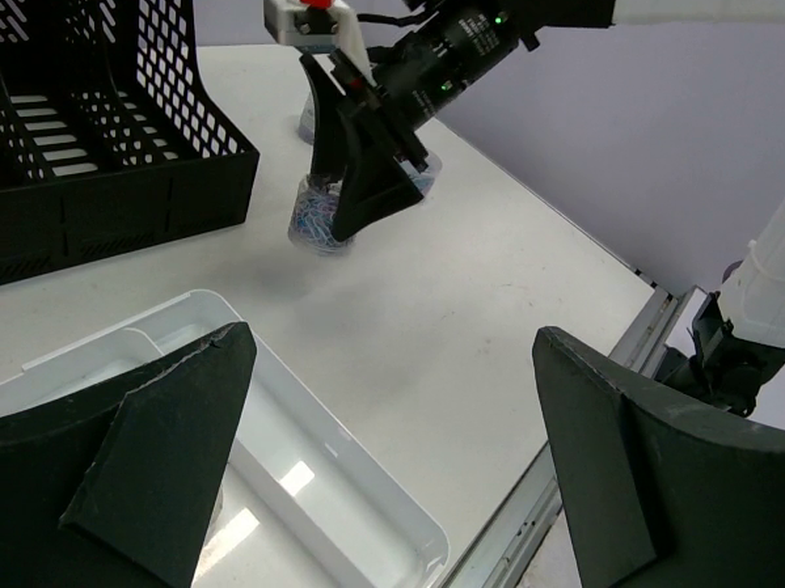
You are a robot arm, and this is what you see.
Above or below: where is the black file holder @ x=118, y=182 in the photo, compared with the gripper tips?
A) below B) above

B

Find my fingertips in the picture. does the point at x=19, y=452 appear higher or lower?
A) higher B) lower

B

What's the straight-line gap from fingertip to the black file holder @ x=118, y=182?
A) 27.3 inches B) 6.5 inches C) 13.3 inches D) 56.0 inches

C

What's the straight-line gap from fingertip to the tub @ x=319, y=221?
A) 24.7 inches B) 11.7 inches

B

